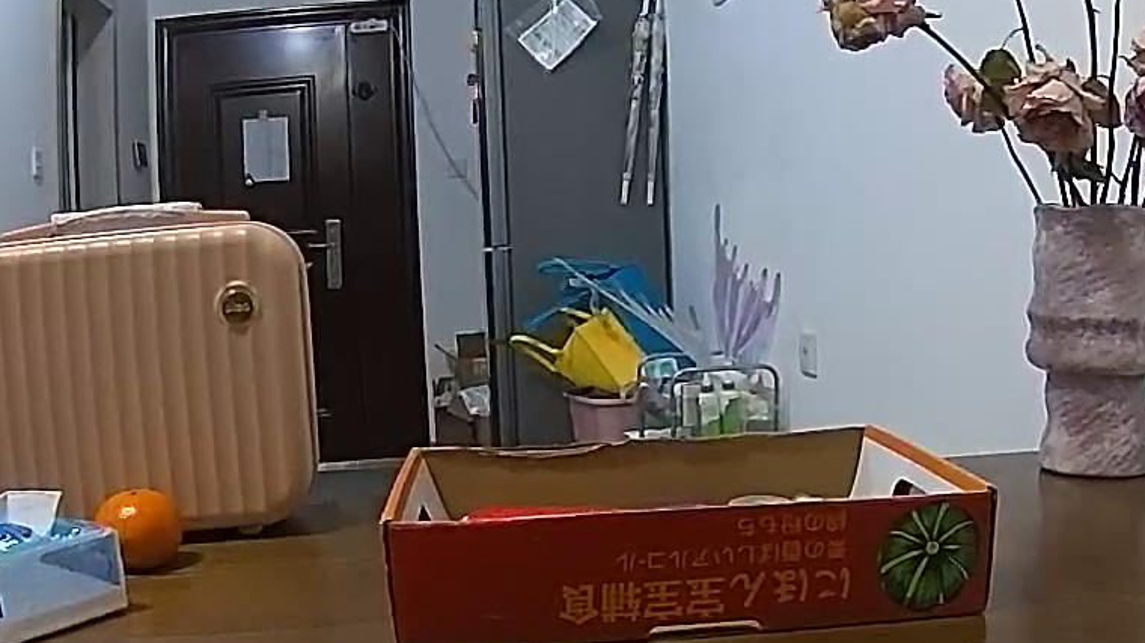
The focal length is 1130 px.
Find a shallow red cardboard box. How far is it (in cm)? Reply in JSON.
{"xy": [604, 542], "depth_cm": 56.7}
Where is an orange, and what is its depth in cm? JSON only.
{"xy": [152, 523], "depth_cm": 74.3}
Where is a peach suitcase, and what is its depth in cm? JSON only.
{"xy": [86, 366], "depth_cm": 78.5}
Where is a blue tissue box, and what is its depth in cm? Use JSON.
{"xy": [2, 585], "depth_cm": 58.4}
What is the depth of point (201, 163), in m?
4.863
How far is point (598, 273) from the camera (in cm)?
311.9
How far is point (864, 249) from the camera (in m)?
1.992
